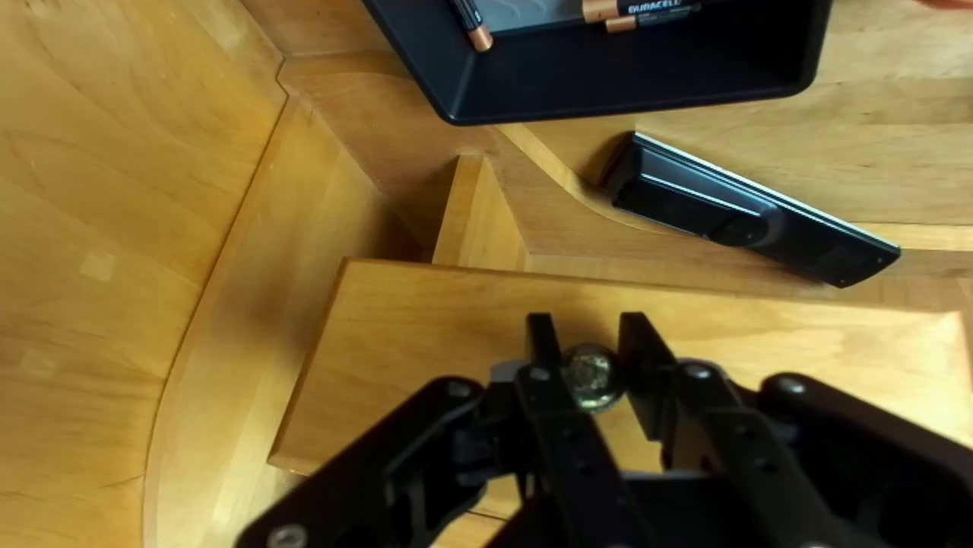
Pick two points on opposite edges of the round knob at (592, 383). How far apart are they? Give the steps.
Actual size ≈ 2.1 cm
Edge pixels: (583, 344), (600, 412)
Size in the image = √((600 − 583)² + (412 − 344)²) = 70 px
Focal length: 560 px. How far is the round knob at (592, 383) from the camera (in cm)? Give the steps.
Distance from the camera = focal length × actual size ÷ size in the image = 560 × 2.1 ÷ 70 = 16.8 cm
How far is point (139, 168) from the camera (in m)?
0.265
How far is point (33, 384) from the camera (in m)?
0.230
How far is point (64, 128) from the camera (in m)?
0.238
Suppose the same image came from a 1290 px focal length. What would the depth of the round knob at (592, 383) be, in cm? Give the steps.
Distance from the camera = focal length × actual size ÷ size in the image = 1290 × 2.1 ÷ 70 = 38.7 cm
